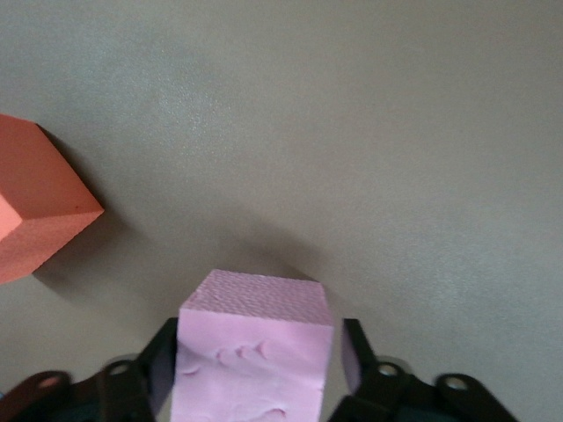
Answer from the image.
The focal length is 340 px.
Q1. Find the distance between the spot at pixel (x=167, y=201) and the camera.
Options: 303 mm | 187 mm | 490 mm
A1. 187 mm

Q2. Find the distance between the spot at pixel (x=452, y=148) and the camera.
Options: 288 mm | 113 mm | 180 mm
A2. 180 mm

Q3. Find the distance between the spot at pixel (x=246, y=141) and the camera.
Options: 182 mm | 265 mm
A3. 182 mm

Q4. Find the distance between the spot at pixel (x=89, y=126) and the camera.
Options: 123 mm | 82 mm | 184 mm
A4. 184 mm

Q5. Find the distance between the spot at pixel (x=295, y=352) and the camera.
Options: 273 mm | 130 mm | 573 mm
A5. 130 mm

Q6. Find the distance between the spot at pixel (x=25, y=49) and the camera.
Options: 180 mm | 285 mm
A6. 180 mm

